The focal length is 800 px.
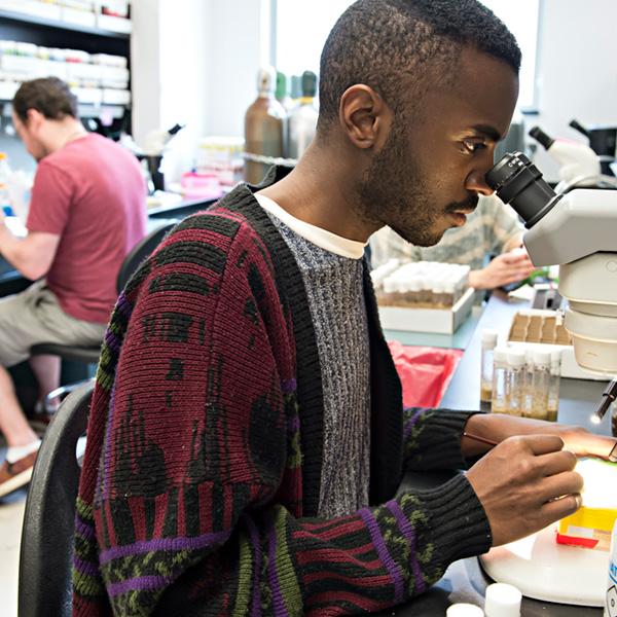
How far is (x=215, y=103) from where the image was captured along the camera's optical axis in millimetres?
5465

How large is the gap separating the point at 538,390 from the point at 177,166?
4123 millimetres

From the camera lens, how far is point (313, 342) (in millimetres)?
879

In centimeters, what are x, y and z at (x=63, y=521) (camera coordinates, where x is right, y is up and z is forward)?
(-28, -25, 92)

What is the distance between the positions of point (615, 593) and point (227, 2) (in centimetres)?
523

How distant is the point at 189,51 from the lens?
514 cm

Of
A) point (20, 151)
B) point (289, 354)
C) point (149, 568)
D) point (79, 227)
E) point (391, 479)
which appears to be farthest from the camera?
point (20, 151)

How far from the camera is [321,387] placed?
2.92 ft

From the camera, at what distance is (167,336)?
2.39ft

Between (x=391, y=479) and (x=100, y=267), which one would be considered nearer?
(x=391, y=479)

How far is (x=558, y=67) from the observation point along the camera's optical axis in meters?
4.83

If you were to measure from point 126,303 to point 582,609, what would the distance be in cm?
54

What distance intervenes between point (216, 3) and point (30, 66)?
77.5 inches

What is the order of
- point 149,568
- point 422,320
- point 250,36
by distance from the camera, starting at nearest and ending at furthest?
point 149,568
point 422,320
point 250,36

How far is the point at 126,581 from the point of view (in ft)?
2.33

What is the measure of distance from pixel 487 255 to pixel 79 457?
7.65ft

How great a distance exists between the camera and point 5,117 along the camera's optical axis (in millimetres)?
3955

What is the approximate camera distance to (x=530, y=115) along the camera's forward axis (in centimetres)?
500

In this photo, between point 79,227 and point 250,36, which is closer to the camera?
point 79,227

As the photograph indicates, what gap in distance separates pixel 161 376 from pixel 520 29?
16.1 ft

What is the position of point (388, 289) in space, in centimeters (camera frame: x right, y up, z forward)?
(21, 5, 206)

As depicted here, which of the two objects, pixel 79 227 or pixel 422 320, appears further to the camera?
pixel 79 227

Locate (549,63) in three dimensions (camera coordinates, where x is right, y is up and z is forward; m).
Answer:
(1.47, 1.49, 4.84)
